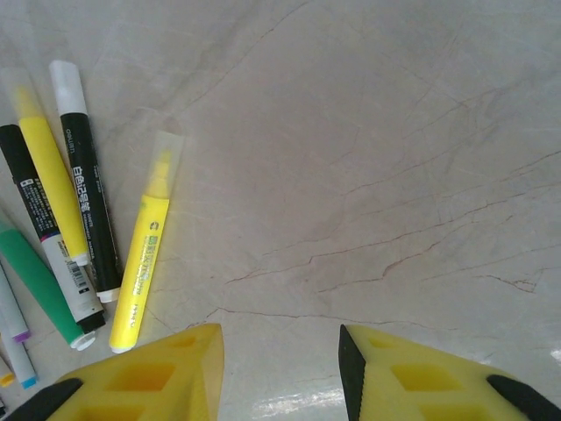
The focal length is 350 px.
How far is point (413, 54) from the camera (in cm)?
14.6
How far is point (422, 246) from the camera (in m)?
0.151
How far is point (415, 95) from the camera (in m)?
0.147
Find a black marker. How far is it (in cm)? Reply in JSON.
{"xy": [65, 74], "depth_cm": 20.0}
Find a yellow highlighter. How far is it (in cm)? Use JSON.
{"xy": [151, 219], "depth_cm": 18.7}
